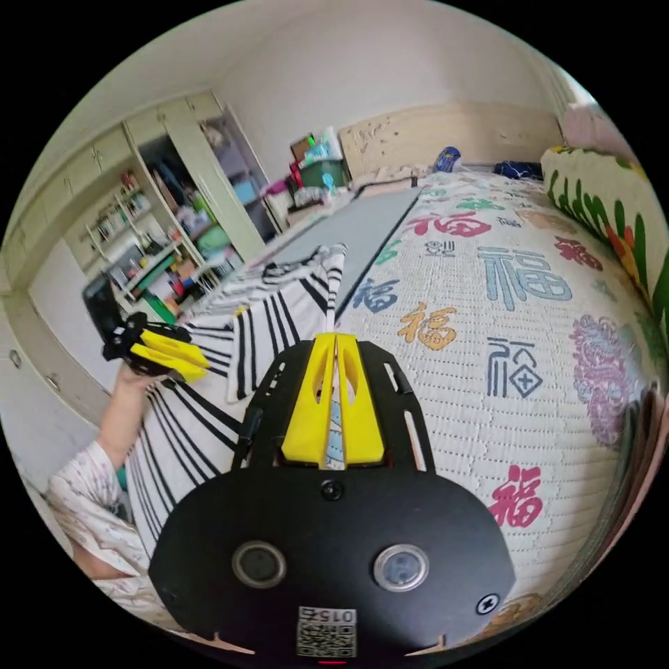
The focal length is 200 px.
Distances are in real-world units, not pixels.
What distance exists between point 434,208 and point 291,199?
2.73 meters

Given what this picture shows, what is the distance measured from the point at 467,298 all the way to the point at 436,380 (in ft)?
0.57

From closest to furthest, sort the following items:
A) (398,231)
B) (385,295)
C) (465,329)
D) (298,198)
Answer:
(465,329)
(385,295)
(398,231)
(298,198)

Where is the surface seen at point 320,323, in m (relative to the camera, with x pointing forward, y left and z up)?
(0.358, 0.026, 0.036)

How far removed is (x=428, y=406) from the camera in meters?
0.22

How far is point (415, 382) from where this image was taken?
0.24 metres

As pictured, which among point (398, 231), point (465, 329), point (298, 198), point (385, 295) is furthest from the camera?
point (298, 198)

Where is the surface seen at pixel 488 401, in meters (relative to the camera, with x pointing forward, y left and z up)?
(0.186, -0.185, -0.070)

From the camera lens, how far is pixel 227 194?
253.2cm

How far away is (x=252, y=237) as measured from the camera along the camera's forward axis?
3.20 meters

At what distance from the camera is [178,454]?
296 millimetres

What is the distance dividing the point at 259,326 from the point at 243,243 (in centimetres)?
348.6

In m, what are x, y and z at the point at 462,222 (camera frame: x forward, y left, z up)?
(0.480, -0.408, 0.381)

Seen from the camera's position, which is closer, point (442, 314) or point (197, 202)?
point (442, 314)

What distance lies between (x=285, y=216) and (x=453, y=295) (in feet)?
10.23

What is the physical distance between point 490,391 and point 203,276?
3.44 m

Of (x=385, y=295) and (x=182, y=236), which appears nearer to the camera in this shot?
(x=385, y=295)

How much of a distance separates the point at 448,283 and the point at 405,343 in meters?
0.17

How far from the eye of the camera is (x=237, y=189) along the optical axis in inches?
106.68

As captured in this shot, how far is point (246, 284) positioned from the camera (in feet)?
2.48

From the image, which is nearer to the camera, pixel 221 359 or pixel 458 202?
pixel 221 359

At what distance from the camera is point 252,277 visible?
0.79 m

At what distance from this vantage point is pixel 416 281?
373 millimetres
